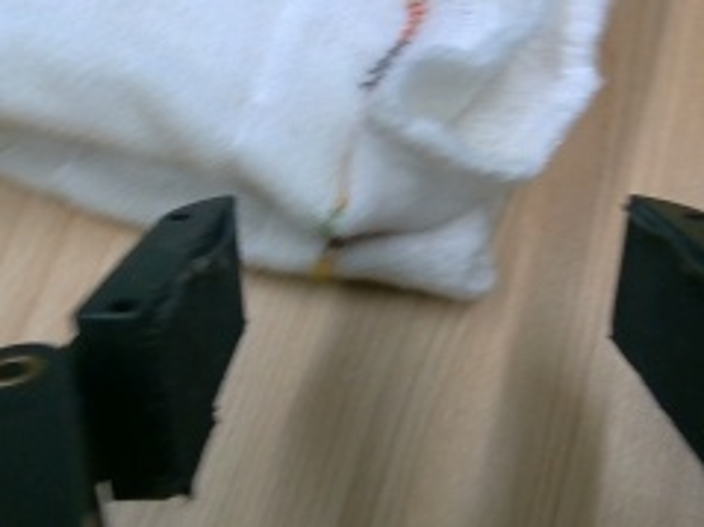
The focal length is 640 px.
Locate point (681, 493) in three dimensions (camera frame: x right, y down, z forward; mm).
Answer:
(58, 40, 108)

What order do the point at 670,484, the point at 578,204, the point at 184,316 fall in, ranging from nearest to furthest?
1. the point at 184,316
2. the point at 670,484
3. the point at 578,204

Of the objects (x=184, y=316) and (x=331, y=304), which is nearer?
(x=184, y=316)

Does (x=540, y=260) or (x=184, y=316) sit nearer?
(x=184, y=316)

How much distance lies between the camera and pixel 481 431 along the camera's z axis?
0.116m

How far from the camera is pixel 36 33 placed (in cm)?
12.2

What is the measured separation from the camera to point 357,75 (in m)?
0.119

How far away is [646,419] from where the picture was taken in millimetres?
113

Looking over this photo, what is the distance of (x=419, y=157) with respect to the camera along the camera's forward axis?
10.7 centimetres

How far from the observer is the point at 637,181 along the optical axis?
13.2 centimetres

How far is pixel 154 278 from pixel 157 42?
0.208ft

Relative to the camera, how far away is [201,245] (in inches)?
3.42

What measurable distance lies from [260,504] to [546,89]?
0.286 ft

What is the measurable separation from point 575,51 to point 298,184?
5.3cm

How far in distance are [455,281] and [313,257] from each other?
1.08 inches

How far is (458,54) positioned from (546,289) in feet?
0.166

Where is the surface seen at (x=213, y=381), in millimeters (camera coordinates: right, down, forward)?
(-18, 16, 88)

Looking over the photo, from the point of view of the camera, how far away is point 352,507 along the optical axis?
0.370 feet

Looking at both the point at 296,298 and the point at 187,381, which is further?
the point at 296,298

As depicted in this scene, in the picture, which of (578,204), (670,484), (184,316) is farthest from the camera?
(578,204)

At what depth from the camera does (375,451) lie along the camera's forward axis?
11.6 centimetres

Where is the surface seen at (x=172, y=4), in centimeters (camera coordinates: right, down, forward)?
(-3.5, -5.0, 12.5)

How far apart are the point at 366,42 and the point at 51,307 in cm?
8.2
